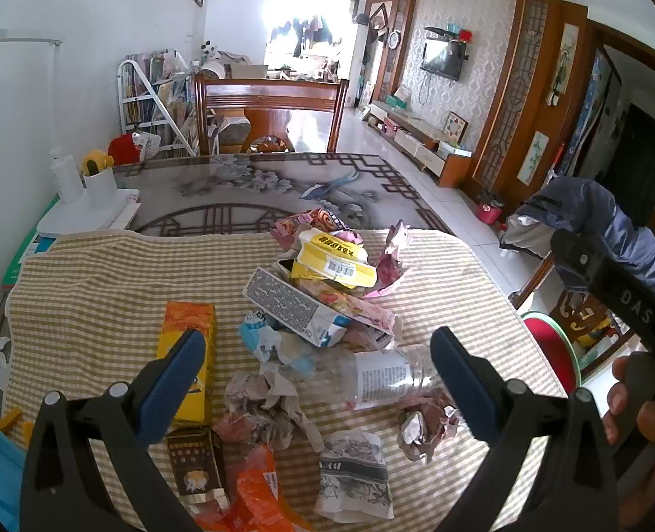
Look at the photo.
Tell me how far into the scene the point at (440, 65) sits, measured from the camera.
2.44 m
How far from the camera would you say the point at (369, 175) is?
0.66 m
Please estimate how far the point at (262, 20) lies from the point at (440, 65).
2.24 m
